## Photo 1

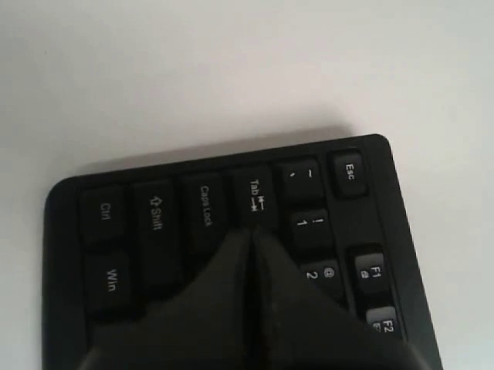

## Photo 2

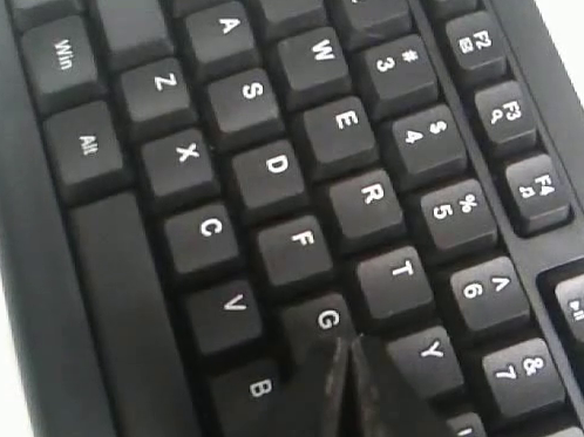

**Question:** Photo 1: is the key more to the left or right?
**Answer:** left

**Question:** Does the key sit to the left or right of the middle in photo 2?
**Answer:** left

